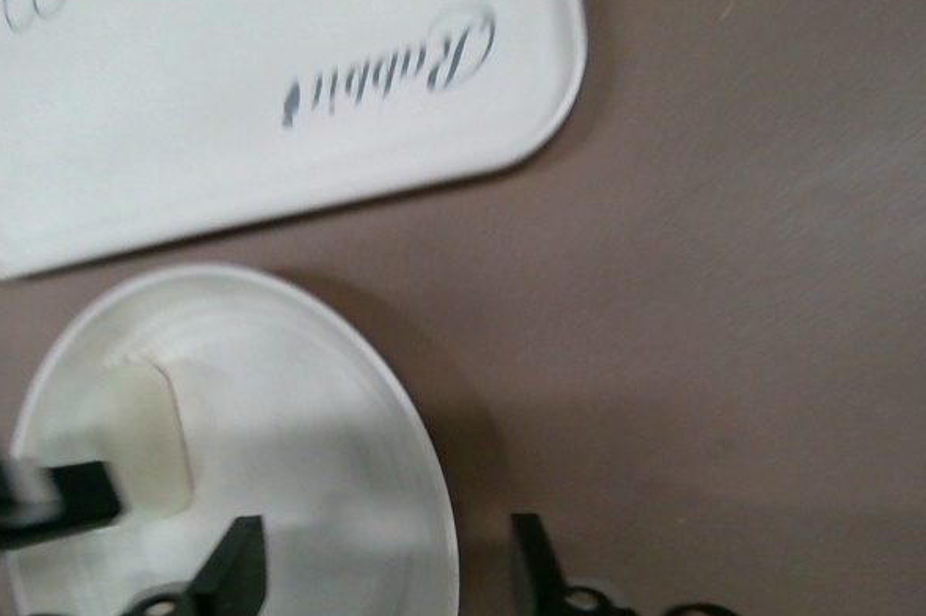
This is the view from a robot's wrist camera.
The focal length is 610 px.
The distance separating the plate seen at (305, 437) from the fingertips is 7.6 cm.
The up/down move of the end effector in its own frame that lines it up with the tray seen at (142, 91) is 14.5 cm up.
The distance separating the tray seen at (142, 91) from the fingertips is 21.6 cm.
